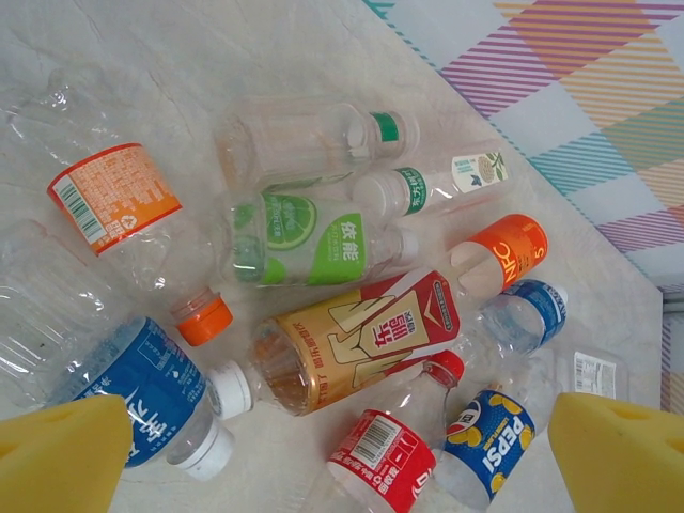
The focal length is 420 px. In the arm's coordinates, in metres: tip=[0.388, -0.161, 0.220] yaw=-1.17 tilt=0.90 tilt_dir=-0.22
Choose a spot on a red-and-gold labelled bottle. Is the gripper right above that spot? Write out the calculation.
Red-and-gold labelled bottle: pixel (363, 337)
Going straight down, the gripper lands at: (170, 386)
Gap right in the picture ≈ 0.113 m
Gap up in the picture ≈ 0.026 m
Picture right, in the arm's axes = (cos(yaw), sin(yaw)) = (cos(-1.17), sin(-1.17)) = (0.390, -0.921)
Picture up, in the arm's axes = (-sin(yaw), cos(yaw)) = (0.921, 0.390)
Move = gap right × picture right + gap up × picture up = 0.113 × (0.390, -0.921) + 0.026 × (0.921, 0.390) = (0.068, -0.094) m
New position = tip + move = (0.388, -0.161) + (0.068, -0.094) = (0.456, -0.255) m
Length of the move = √(0.068² + (-0.094)²) = 0.116 m
Lined up (within 0.02 m)? 0.116 ≥ 0.02, so no
